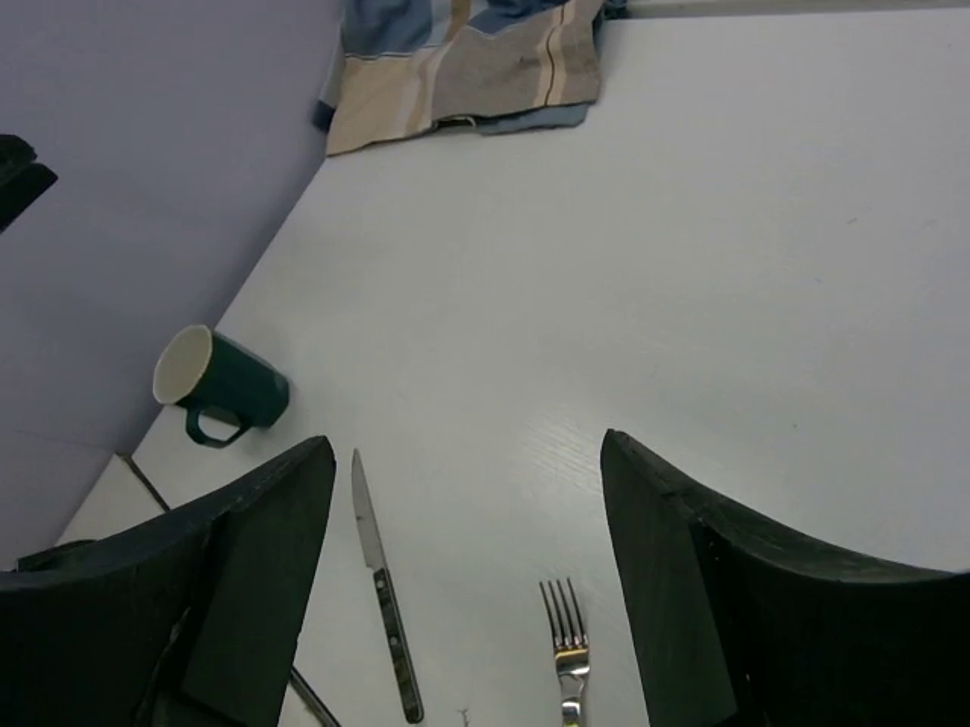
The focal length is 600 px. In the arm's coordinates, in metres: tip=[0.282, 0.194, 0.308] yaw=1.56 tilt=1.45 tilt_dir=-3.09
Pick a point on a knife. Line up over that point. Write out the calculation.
Knife: pixel (369, 533)
Going straight down, the gripper lands at: (709, 614)
Gap right in the image: about -0.264 m
Gap up in the image: about 0.089 m
Image right, in the arm's axes = (cos(yaw), sin(yaw)) = (cos(1.56), sin(1.56)) = (0.011, 1.000)
Image up, in the arm's axes = (-sin(yaw), cos(yaw)) = (-1.000, 0.011)
Move = gap right * image right + gap up * image up = -0.264 * (0.011, 1.000) + 0.089 * (-1.000, 0.011) = (-0.092, -0.263) m
Target = tip + move = (0.282, 0.194) + (-0.092, -0.263) = (0.190, -0.069) m
Distance to move = sqrt((-0.092)^2 + (-0.263)^2) = 0.279 m
Already lined up (within 0.02 m)? 0.279 >= 0.02, so no
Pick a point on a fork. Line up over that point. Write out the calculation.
Fork: pixel (570, 642)
Going straight down, the gripper lands at: (709, 614)
Gap right in the image: about -0.090 m
Gap up in the image: about -0.009 m
Image right, in the arm's axes = (cos(yaw), sin(yaw)) = (cos(1.56), sin(1.56)) = (0.011, 1.000)
Image up, in the arm's axes = (-sin(yaw), cos(yaw)) = (-1.000, 0.011)
Move = gap right * image right + gap up * image up = -0.090 * (0.011, 1.000) + (-0.009) * (-1.000, 0.011) = (0.008, -0.090) m
Target = tip + move = (0.282, 0.194) + (0.008, -0.090) = (0.290, 0.104) m
Distance to move = sqrt(0.008^2 + (-0.090)^2) = 0.090 m
Already lined up (within 0.02 m)? 0.090 >= 0.02, so no
